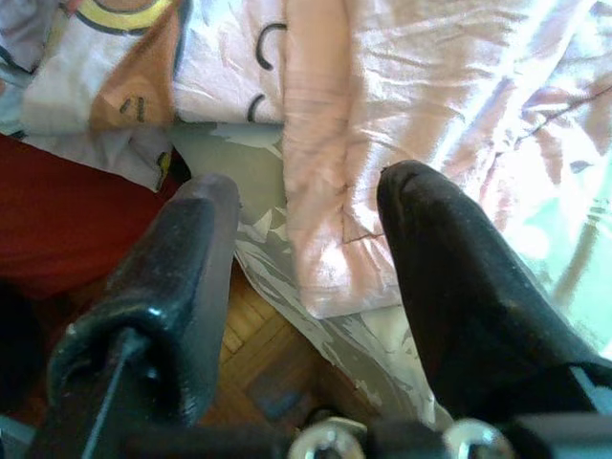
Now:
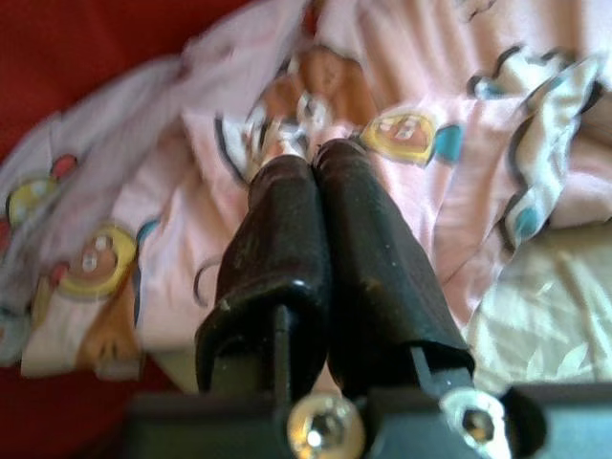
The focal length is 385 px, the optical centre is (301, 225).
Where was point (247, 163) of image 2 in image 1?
out of view
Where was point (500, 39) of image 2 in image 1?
out of view
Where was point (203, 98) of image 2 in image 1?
out of view
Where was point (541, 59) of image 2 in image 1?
out of view
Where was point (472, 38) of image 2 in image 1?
out of view
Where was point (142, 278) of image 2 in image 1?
[191, 17]
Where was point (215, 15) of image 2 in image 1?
out of view
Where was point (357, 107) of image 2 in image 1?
out of view
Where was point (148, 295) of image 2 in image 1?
[196, 41]
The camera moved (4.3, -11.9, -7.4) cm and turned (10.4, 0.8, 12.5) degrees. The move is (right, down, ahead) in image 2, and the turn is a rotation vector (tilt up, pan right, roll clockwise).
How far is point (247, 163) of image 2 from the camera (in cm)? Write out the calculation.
Same point in image 1: out of view, so can't triangulate
Estimated depth ≈ 37.7 cm
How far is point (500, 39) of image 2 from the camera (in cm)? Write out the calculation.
Same point in image 1: out of view, so can't triangulate
Estimated depth ≈ 46.6 cm
